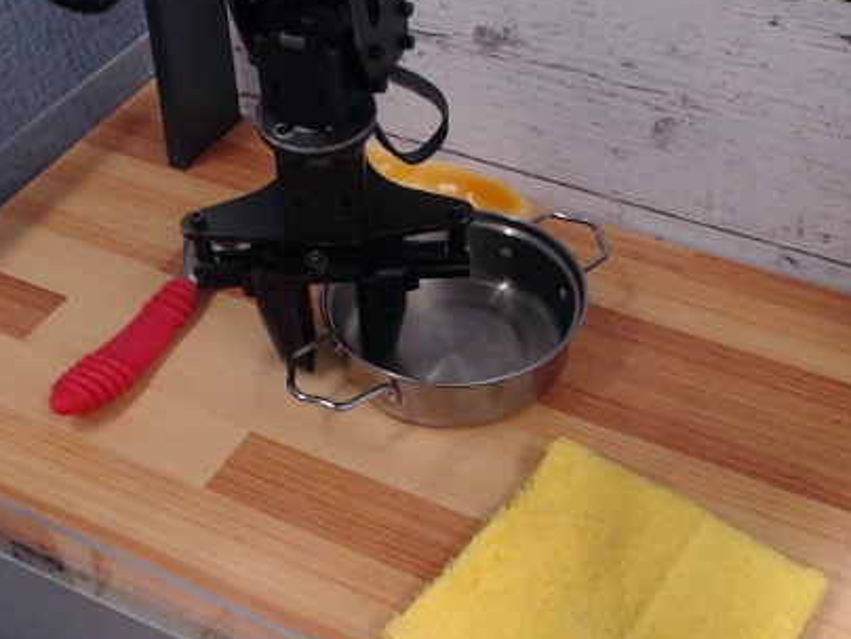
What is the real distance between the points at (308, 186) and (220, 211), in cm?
4.4
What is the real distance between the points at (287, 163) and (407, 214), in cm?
5.2
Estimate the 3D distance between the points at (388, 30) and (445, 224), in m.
0.07
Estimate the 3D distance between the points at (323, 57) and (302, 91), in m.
0.02
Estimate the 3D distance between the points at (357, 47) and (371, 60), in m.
0.008
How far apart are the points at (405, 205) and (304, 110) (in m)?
0.06
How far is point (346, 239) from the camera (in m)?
0.44
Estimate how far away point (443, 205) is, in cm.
45.3
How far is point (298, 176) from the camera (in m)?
0.42
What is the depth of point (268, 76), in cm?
39.9
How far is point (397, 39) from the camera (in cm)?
40.8
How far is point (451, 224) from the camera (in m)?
0.45
